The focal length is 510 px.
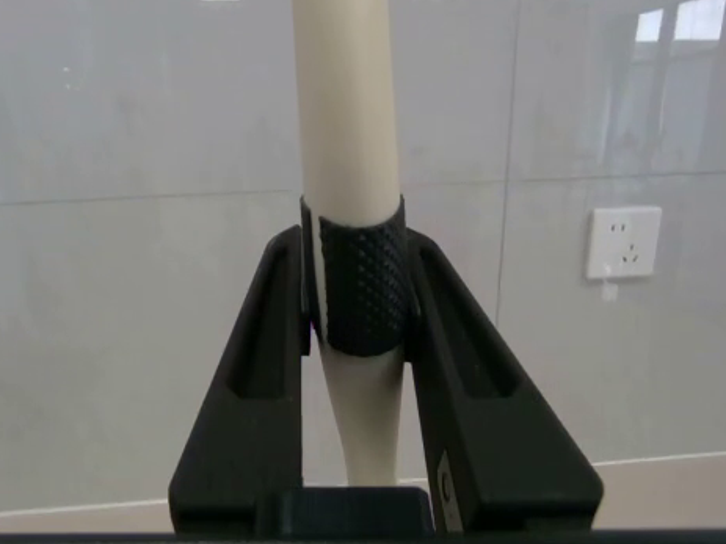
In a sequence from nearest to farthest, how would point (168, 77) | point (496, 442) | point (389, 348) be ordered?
point (496, 442), point (389, 348), point (168, 77)

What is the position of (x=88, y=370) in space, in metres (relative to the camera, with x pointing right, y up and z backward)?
(-0.323, -0.117, -0.585)

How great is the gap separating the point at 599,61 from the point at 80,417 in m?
0.71

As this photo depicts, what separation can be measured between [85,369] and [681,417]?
793 mm

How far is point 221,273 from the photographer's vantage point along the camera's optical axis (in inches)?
23.07

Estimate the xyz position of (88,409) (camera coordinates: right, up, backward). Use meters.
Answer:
(-0.330, -0.167, -0.596)

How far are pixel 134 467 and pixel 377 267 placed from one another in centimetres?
65.4

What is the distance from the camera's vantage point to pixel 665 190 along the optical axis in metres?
0.65

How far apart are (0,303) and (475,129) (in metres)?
0.56

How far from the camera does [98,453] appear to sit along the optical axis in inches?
24.09

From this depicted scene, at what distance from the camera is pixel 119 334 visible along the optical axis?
58.1 cm

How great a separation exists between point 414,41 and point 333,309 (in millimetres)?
499

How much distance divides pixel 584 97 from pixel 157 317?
0.54 metres

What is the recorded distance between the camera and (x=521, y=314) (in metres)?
0.67

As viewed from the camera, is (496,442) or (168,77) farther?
(168,77)

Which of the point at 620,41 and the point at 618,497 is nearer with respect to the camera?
the point at 620,41

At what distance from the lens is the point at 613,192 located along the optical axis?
0.64 meters

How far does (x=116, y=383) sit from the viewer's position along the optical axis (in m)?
0.59

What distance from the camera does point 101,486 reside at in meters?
0.62

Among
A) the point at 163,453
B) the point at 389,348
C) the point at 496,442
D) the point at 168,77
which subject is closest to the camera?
the point at 496,442

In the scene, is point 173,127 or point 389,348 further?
point 173,127

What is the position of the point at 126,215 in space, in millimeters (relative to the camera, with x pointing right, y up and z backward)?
(-259, 61, -551)

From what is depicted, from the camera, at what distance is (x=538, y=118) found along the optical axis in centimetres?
58.8
